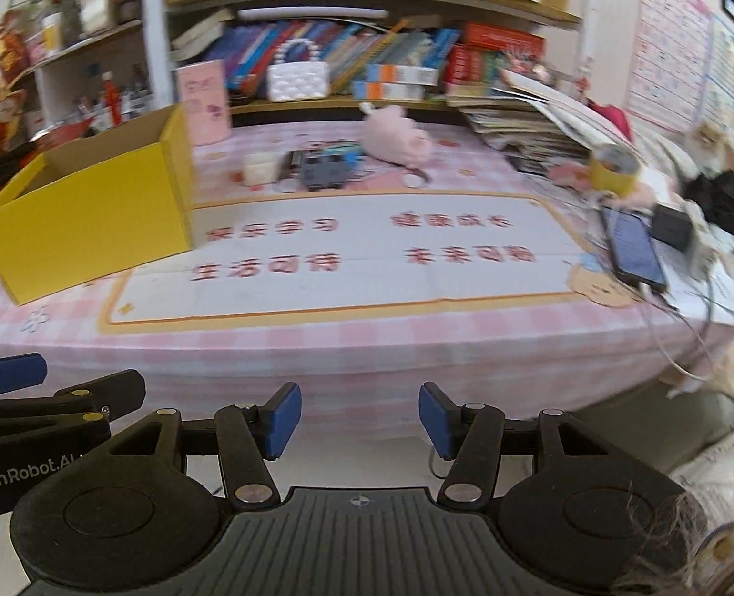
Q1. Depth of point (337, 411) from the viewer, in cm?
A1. 28.0 centimeters

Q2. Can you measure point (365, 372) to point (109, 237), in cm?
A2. 27.0 centimeters

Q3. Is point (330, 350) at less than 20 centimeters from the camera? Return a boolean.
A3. false

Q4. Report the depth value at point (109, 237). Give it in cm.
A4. 27.2 centimeters

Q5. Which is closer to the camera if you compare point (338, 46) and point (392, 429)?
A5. point (392, 429)

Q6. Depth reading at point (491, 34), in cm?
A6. 63.3 centimeters

